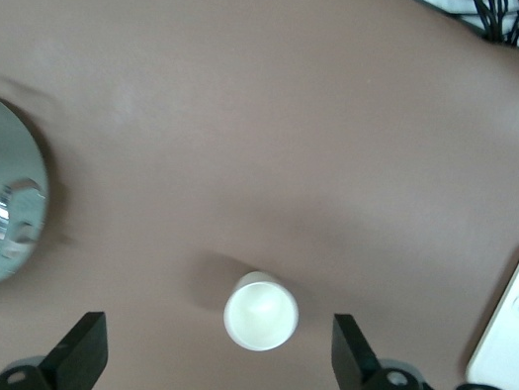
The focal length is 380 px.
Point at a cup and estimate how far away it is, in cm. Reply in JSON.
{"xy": [260, 313], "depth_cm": 43.2}
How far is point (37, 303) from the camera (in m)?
0.50
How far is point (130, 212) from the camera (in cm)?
49.2
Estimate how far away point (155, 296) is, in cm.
50.2
